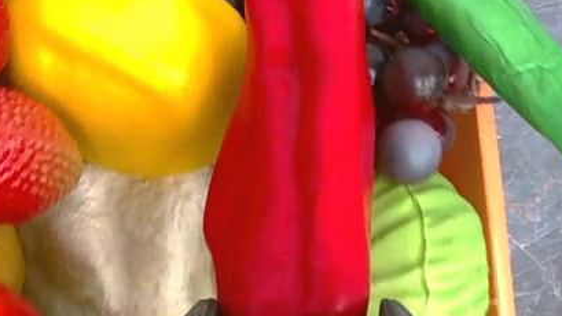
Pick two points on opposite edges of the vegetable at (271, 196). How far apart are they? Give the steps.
Real span ≈ 4.3 cm
Endpoints: (208, 198), (370, 194)
Apparent span = √((370 − 208)² + (198 − 194)²) = 162 px
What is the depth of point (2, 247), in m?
0.175
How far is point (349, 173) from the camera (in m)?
0.141
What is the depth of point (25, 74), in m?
0.170
